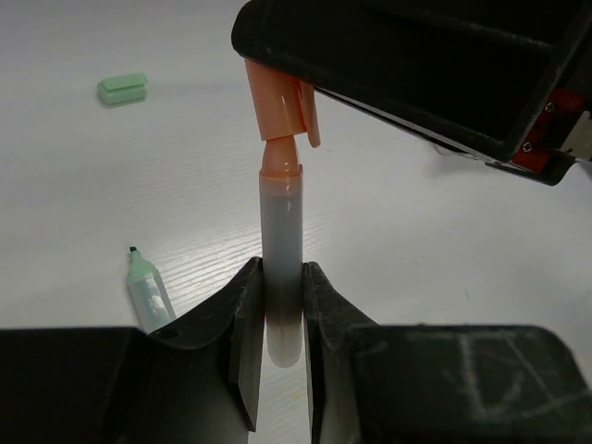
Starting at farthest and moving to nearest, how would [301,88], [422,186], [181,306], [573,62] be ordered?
[422,186] → [181,306] → [301,88] → [573,62]

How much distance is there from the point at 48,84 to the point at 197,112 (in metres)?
0.13

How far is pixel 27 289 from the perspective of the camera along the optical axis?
250 millimetres

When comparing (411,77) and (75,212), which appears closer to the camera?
(411,77)

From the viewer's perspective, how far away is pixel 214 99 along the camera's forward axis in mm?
388

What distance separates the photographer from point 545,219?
0.48 meters

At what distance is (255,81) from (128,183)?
0.24 meters

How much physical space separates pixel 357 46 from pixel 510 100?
0.129 feet

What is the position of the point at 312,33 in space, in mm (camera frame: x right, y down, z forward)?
(4, -51, 95)

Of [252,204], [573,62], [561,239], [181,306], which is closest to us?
[573,62]

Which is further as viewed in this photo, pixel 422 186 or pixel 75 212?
pixel 422 186

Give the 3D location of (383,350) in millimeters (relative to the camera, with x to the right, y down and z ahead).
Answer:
(8, 11, 33)

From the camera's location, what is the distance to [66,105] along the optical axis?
1.067 feet

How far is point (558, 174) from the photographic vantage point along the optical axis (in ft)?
0.31

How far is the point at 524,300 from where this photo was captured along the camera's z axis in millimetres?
403

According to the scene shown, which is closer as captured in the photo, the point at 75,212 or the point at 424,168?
the point at 75,212

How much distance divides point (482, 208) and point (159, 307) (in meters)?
0.39

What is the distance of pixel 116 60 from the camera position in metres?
0.37

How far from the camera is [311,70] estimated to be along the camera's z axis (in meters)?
0.10

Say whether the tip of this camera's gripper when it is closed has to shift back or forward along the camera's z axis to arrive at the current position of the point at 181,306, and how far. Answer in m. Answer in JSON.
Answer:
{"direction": "forward", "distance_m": 0.130}

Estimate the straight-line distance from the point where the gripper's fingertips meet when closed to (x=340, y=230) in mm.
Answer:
220

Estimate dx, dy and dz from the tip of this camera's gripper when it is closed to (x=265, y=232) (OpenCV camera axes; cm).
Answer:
(-0.5, -1.4, -2.9)

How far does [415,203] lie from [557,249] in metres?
0.21

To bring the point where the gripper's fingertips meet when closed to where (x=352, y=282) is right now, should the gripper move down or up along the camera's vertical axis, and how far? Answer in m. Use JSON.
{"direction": "down", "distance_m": 0.036}

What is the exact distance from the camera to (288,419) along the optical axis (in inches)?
10.48

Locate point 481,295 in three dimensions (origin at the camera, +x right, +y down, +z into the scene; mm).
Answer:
(196, 73, 386)

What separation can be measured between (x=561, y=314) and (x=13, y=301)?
0.53 metres
